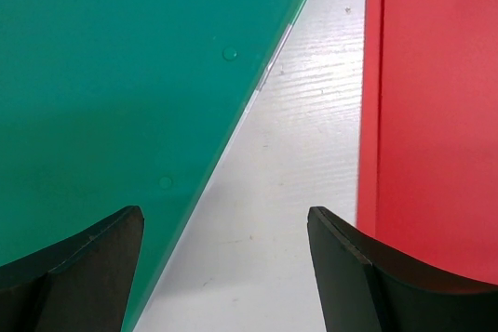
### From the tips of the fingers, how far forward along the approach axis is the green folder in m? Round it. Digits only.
0.10

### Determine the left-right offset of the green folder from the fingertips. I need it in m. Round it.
left: 0.07

